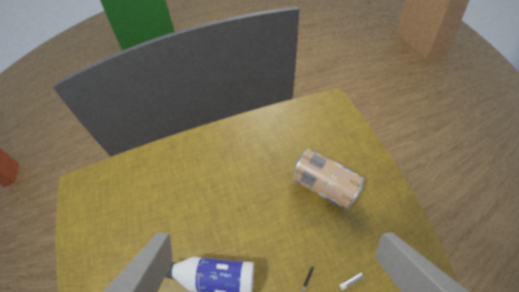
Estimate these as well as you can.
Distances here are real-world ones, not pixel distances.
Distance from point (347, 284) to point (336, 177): 19 cm
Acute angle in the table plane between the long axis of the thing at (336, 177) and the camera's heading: 54 degrees
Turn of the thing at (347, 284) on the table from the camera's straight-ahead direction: 69 degrees
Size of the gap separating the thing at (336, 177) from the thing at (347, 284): 12 cm
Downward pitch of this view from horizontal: 55 degrees
